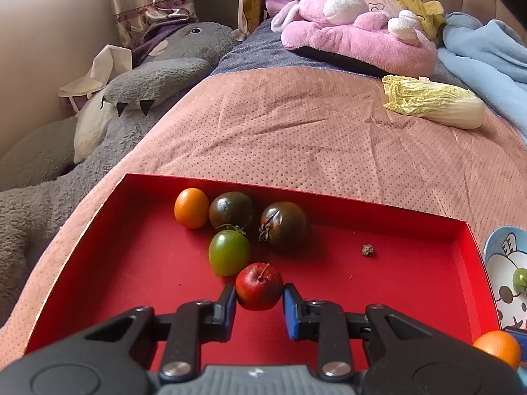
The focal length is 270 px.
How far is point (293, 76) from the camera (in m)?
0.43
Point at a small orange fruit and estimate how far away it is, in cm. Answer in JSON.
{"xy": [190, 209], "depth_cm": 21.2}
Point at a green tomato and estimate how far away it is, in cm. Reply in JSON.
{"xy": [229, 250], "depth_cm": 18.6}
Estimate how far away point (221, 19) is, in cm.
113.1
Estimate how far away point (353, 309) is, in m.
0.19
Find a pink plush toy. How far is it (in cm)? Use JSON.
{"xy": [335, 25], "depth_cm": 47.2}
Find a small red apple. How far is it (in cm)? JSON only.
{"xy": [260, 283], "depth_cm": 14.1}
